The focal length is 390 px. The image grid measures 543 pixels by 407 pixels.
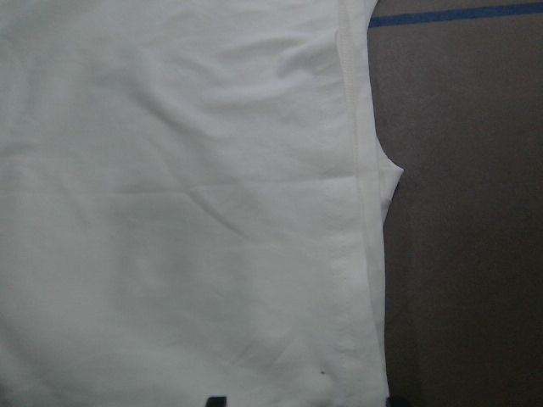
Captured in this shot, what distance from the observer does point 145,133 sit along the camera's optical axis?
284 mm

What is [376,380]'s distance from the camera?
0.212 meters

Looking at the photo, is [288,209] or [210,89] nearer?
[288,209]

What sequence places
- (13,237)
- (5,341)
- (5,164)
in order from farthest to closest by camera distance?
(5,164) > (13,237) > (5,341)

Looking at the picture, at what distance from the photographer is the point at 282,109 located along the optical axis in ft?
0.919

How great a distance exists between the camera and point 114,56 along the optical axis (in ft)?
1.022

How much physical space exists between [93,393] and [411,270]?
19.6 cm

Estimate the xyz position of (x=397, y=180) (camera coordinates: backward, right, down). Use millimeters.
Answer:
(-254, 81, -14)

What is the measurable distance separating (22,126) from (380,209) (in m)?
0.262

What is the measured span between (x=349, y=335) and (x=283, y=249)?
0.062 metres

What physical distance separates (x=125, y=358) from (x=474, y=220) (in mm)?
224

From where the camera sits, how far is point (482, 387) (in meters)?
0.206

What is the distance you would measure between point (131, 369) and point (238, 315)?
0.068 m

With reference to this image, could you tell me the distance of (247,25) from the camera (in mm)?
314

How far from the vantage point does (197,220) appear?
0.838ft

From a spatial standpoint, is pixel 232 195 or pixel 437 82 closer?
pixel 232 195

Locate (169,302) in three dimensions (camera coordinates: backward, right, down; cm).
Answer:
(-23.6, -6.2, 6.0)

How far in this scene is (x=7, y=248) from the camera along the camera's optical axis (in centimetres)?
24.9

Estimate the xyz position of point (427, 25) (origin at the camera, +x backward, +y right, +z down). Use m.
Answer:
(-0.301, 0.119, -0.136)

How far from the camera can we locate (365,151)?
0.859 feet

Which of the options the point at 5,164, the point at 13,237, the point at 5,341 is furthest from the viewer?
the point at 5,164

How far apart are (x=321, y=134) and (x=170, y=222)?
11.7 cm

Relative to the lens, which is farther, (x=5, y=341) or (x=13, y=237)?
(x=13, y=237)
